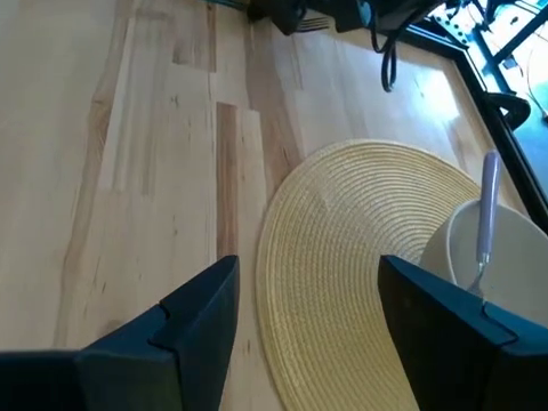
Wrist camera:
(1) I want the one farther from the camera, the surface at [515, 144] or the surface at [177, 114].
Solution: The surface at [515, 144] is further.
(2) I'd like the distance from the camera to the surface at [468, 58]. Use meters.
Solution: The depth is 0.598m.
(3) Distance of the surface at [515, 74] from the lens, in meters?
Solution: Maybe 3.009m.
